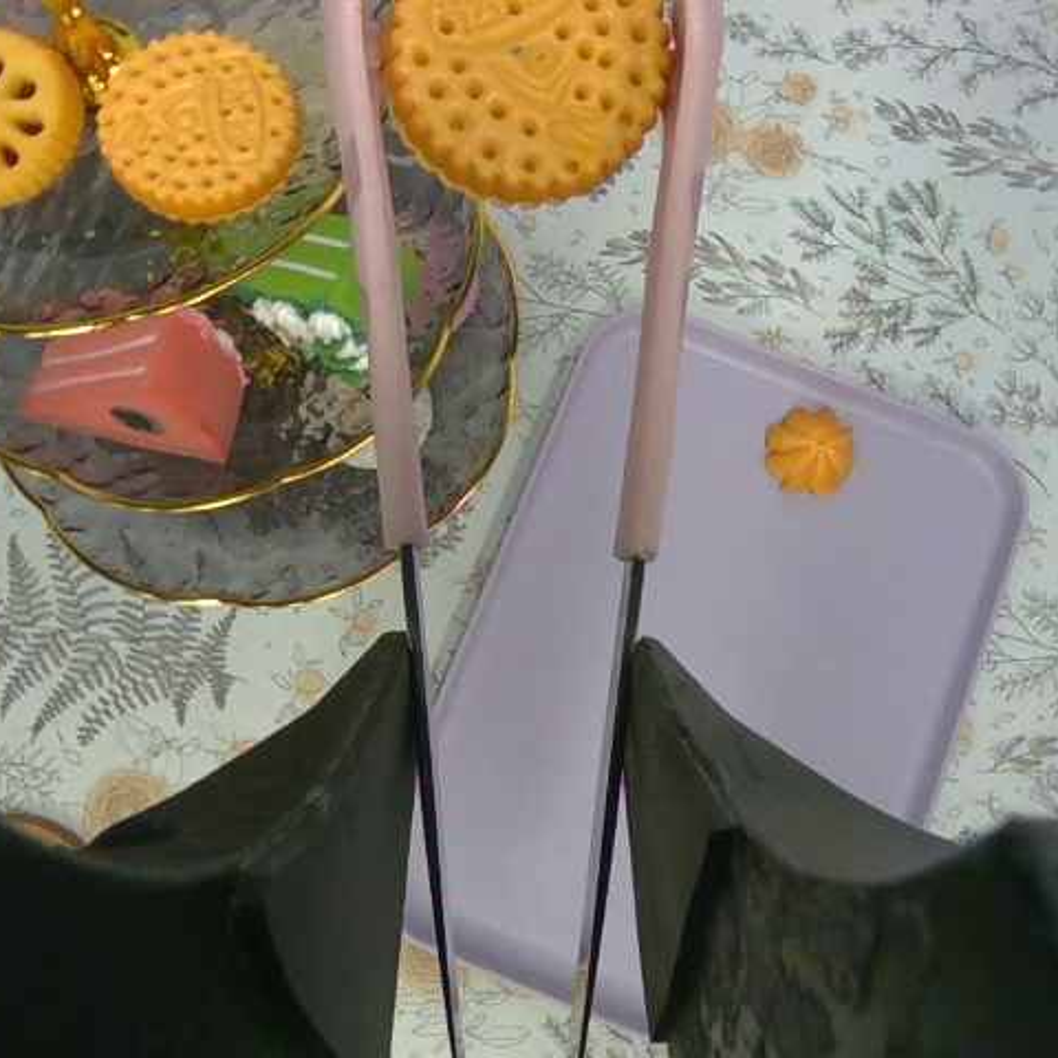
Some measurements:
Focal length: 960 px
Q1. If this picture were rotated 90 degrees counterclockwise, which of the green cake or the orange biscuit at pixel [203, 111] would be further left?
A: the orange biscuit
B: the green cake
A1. A

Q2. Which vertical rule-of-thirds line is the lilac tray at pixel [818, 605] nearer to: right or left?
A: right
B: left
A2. A

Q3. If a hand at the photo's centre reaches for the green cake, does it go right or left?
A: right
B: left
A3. B

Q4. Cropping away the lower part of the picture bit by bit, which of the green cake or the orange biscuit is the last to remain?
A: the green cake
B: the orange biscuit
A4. B

